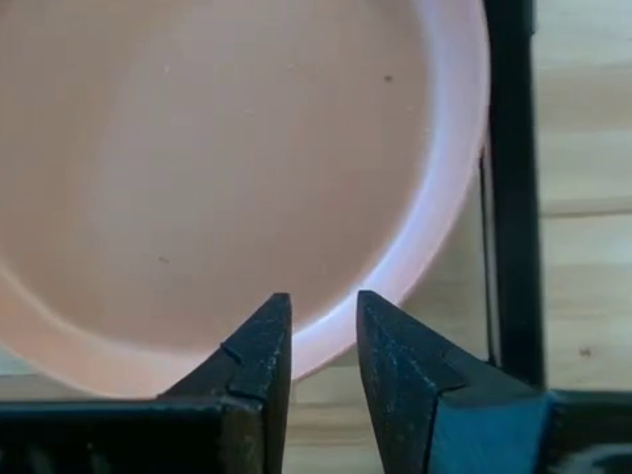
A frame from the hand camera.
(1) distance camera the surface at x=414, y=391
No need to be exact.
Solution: 3 inches or so.
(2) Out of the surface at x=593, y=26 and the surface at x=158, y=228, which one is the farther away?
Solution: The surface at x=593, y=26, it's more distant.
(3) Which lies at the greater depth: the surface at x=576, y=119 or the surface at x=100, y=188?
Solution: The surface at x=576, y=119 sits farther back.
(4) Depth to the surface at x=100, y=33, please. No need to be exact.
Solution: It's 6 inches away.
